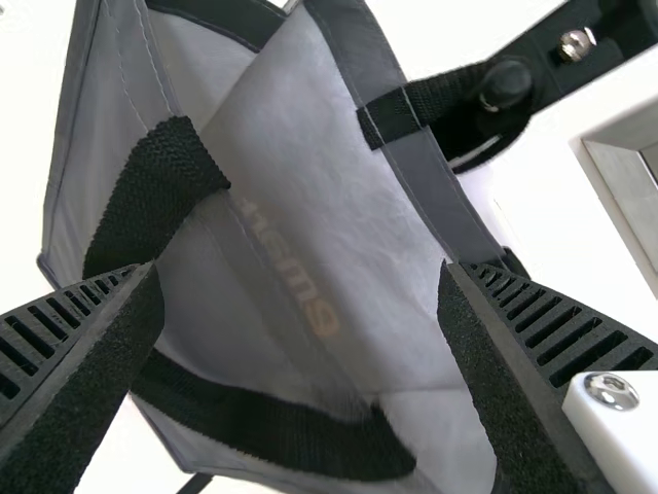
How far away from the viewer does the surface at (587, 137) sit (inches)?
12.8 in.
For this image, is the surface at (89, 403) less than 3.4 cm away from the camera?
No.
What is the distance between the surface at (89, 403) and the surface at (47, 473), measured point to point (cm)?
1.4 cm.
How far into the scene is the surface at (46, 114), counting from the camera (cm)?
48.2 cm.
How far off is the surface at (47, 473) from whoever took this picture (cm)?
6.5 cm.
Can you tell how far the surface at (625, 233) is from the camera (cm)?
34.4 cm.
